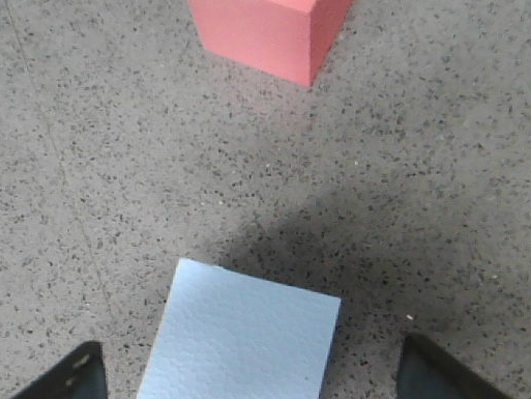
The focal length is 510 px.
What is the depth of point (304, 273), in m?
0.239
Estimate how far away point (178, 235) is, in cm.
25.0
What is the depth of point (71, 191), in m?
0.261
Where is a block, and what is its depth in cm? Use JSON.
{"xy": [278, 36], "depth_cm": 22.9}
